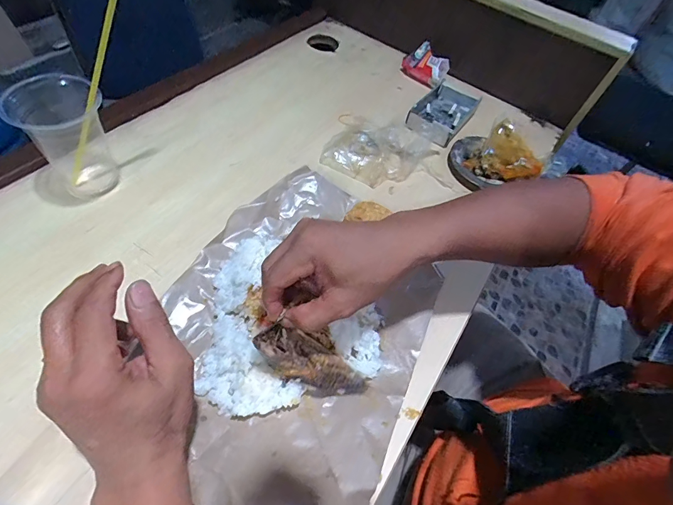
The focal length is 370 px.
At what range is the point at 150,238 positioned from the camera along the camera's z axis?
445 mm

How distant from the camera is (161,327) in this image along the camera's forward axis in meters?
0.260

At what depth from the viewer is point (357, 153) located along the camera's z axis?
551mm

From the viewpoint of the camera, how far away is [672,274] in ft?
0.897

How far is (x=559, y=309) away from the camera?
4.455 ft

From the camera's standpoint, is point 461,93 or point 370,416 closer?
point 370,416

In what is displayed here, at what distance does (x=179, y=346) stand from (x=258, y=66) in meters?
0.590

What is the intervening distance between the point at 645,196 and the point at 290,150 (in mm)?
436

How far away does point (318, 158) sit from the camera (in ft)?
1.821

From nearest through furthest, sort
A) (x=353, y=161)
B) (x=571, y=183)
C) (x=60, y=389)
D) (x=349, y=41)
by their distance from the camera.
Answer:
(x=60, y=389), (x=571, y=183), (x=353, y=161), (x=349, y=41)

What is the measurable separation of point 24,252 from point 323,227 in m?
0.344

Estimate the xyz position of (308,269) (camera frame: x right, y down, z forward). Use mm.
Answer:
(-22, 13, 288)

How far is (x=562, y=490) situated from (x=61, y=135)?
0.525 metres

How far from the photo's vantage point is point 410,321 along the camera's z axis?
0.413 metres

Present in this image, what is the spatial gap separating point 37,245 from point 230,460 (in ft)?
1.043

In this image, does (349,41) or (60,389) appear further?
(349,41)

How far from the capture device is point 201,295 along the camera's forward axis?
0.401 m

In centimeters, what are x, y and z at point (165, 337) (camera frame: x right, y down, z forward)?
(-12.0, 6.0, 26.0)

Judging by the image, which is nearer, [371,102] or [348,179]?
[348,179]

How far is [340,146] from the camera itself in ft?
1.809

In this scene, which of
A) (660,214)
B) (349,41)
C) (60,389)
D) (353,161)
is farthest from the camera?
(349,41)

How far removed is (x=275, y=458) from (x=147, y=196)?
356 millimetres

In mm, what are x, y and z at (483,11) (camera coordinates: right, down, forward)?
(262, -431, 661)
